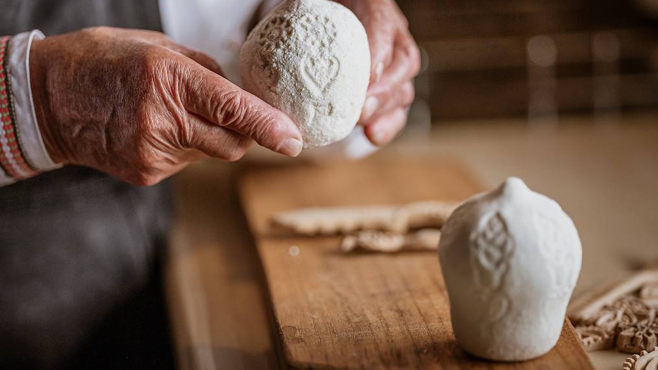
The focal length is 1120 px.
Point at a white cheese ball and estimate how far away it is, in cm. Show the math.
Location: (509, 272)
Endpoints: (505, 360), (513, 177)
Span in the image = √((513 − 505)² + (360 − 177)²) = 183 px
Physical span ≈ 8.7 cm
Depth = focal length × physical span ÷ span in the image = 1120 × 8.7 ÷ 183 = 53.2 cm
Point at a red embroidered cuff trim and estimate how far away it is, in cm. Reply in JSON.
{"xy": [0, 106], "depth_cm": 59.7}
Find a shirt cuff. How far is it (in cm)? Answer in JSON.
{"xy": [2, 109], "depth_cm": 59.7}
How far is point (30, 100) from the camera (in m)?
0.59
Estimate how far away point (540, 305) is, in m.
0.54
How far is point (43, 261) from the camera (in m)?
0.80
